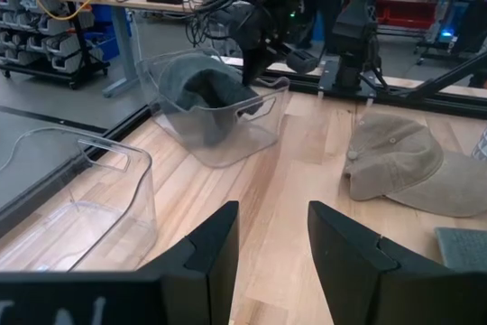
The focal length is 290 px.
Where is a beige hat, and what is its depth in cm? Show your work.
Location: (399, 166)
Edge pixels: (418, 207), (430, 133)
Size in pixels = √((430 - 418)² + (207 - 133)²) = 75 px
True size ≈ 10.8 cm
Depth = focal length · true size / size in pixels = 290 · 10.8 / 75 = 41.8 cm
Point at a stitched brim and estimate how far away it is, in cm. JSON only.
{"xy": [459, 192], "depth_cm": 37.9}
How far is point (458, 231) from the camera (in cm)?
34.0
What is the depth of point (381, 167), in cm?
38.1
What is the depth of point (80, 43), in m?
2.704
